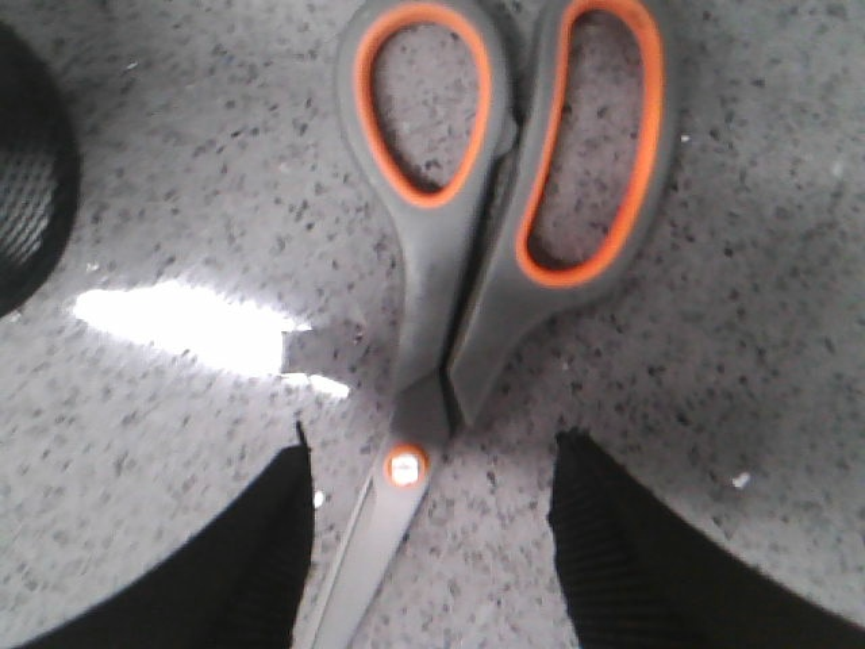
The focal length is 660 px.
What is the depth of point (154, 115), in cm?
16.1
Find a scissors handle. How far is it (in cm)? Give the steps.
Location: (518, 294)
Edge pixels: (508, 196), (646, 233)
Span in pixels = √((646 − 508)² + (233 − 196)²) = 143 px
Real span ≈ 3.3 cm
Distance = focal length × real span ÷ span in pixels = 660 × 3.3 ÷ 143 = 15.2 cm
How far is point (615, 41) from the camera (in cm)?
15.3
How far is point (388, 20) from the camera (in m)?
0.147
